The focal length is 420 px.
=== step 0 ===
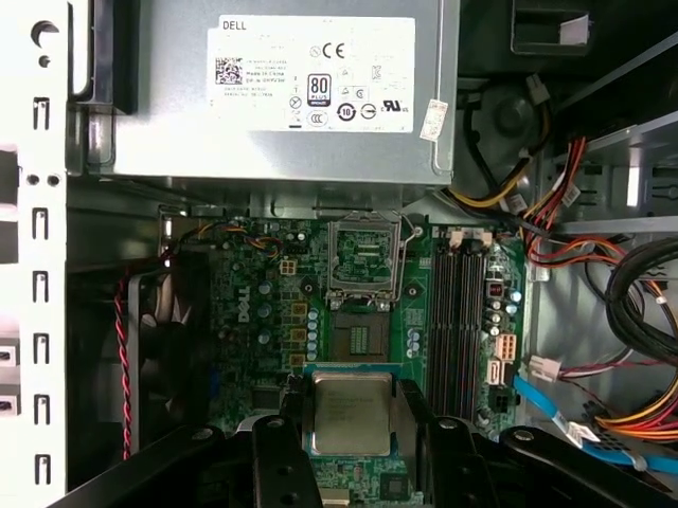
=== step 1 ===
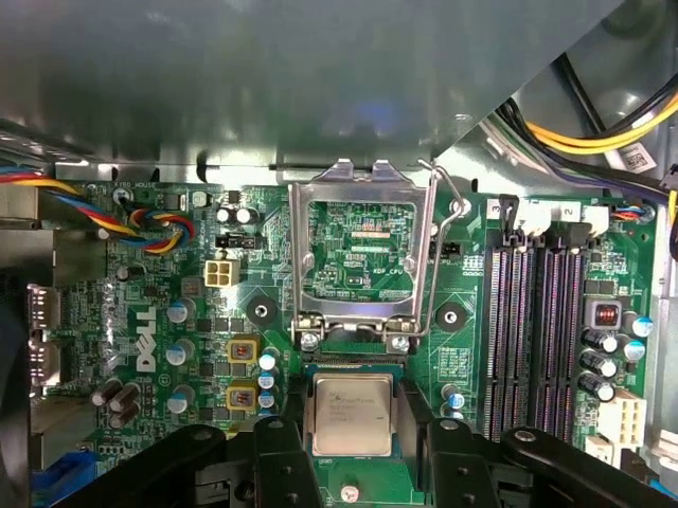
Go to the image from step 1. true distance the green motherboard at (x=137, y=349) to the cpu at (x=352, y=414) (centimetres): 8.9
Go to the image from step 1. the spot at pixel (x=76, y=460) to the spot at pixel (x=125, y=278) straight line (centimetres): 7.6
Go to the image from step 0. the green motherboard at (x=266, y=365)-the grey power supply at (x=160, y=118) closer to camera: grey power supply
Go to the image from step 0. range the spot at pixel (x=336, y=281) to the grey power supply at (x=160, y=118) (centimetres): 17.3
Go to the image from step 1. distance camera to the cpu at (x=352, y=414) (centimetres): 15.8
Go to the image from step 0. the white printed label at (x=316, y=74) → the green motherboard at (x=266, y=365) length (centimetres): 21.4
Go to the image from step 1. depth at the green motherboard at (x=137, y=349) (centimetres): 16.7
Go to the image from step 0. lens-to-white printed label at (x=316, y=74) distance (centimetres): 15.7
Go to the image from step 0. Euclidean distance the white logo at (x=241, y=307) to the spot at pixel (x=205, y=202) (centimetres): 7.9
